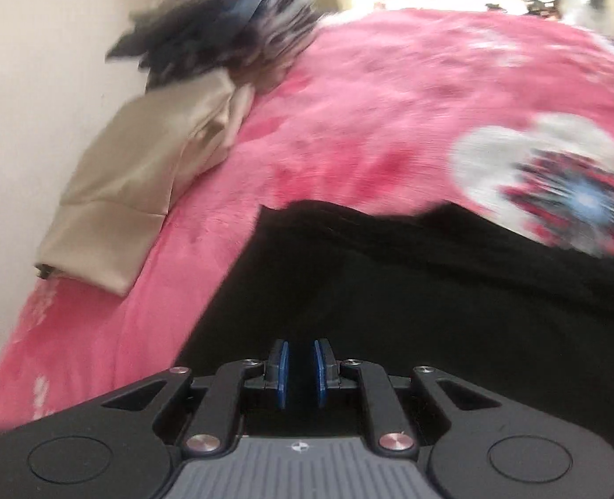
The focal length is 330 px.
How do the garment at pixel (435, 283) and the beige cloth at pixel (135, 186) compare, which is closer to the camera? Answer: garment
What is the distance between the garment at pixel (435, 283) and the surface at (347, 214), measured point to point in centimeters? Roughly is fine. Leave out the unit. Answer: 8
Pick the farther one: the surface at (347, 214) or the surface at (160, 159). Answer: surface at (160, 159)
